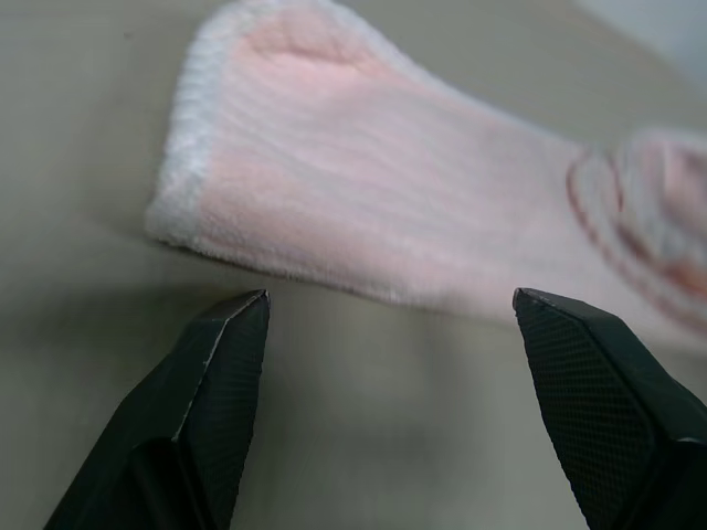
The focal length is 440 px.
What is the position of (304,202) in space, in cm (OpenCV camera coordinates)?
(-1.3, -1.7, 11.8)

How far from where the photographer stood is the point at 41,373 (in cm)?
8.0

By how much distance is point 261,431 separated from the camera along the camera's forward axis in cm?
8.9

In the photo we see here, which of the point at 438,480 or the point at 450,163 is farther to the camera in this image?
the point at 450,163

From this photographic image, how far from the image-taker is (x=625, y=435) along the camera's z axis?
0.063 m

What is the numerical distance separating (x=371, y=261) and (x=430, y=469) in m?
0.056

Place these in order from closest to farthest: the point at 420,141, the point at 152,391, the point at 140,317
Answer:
the point at 152,391
the point at 140,317
the point at 420,141

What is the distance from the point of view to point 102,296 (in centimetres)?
9.1

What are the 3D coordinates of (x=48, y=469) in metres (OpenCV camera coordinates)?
(-0.052, 0.035, 0.073)

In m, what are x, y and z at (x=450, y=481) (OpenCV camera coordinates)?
(0.023, 0.050, 0.101)

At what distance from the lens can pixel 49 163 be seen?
98 mm

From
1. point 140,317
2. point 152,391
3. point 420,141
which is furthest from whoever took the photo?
point 420,141

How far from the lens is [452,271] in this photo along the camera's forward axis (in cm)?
13.9

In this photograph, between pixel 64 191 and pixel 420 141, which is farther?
pixel 420 141

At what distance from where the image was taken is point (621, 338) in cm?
7.2

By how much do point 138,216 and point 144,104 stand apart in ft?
0.118

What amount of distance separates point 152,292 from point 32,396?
29 millimetres

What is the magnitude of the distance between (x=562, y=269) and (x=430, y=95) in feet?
0.329

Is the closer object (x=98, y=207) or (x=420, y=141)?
(x=98, y=207)

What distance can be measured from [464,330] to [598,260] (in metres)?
0.098

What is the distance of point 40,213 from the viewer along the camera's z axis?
9.3 centimetres

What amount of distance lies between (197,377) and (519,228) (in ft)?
0.482

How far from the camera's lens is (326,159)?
0.444 ft
